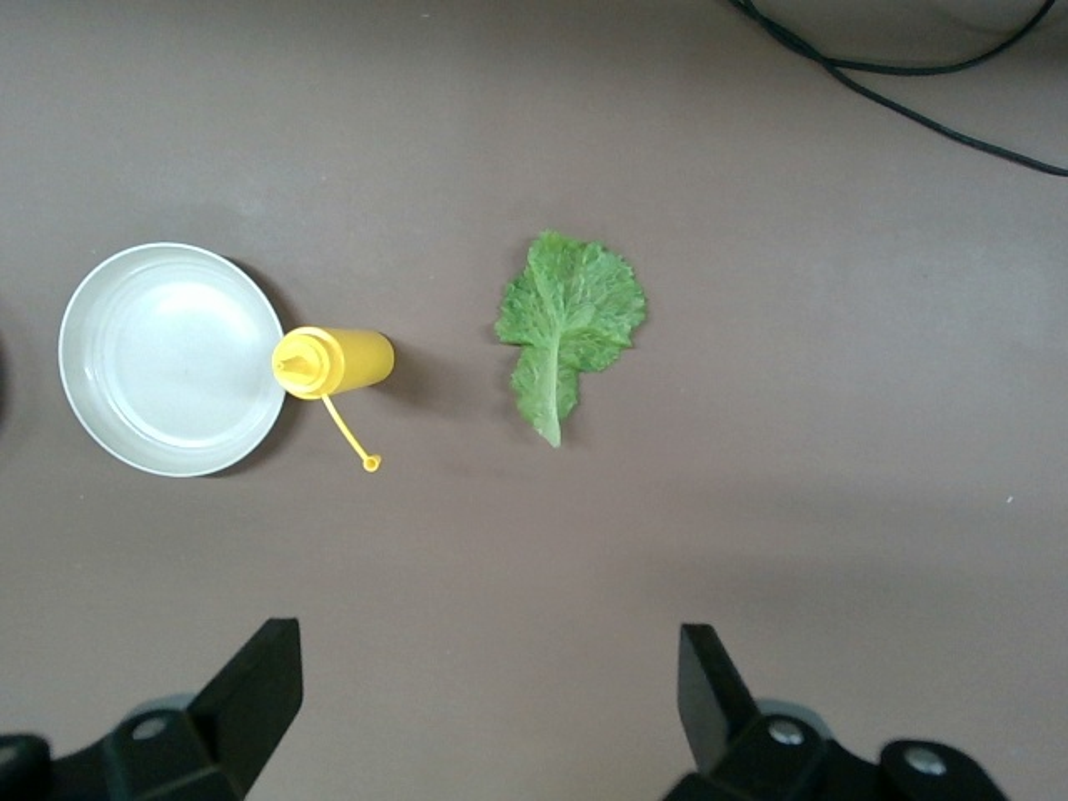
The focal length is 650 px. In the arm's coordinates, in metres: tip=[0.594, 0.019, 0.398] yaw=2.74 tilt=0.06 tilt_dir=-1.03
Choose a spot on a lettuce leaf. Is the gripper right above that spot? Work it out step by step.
Lettuce leaf: at (568, 326)
Spot straight below the gripper: (542, 437)
Offset right in the image ≈ 0.023 m
Offset up in the image ≈ 0.092 m
Image right, in the arm's axes = (cos(yaw), sin(yaw)) = (cos(2.74), sin(2.74)) = (-0.920, 0.391)
Image up, in the arm's axes = (-sin(yaw), cos(yaw)) = (-0.391, -0.920)
Move = offset right × image right + offset up × image up = 0.023 × (-0.920, 0.391) + 0.092 × (-0.391, -0.920) = (-0.057, -0.076) m
Goal = tip + move = (0.594, 0.019) + (-0.057, -0.076) = (0.537, -0.057) m
Distance to move = √((-0.057)² + (-0.076)²) = 0.095 m
Lined up (within 0.02 m)? 0.095 ≥ 0.02, so no
